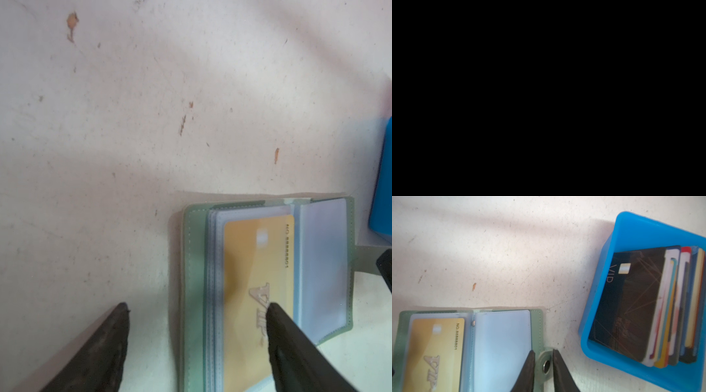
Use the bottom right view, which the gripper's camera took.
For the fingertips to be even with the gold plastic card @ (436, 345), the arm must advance 1.8 centimeters.
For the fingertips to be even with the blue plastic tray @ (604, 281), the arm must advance 2.7 centimeters.
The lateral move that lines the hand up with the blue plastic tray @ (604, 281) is 5.5 centimeters to the right.
